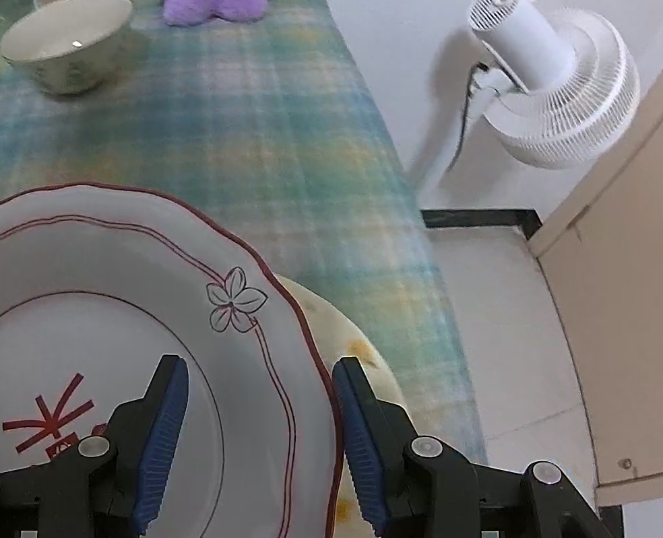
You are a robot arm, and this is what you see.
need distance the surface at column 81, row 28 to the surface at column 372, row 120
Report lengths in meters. Approximately 0.293 m
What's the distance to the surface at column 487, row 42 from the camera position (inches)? Approximately 19.1 in
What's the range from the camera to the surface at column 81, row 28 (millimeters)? Approximately 295 mm
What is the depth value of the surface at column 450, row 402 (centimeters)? Approximately 24.1 cm
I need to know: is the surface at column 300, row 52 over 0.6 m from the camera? No
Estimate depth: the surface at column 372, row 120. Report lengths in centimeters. Approximately 35.2 cm
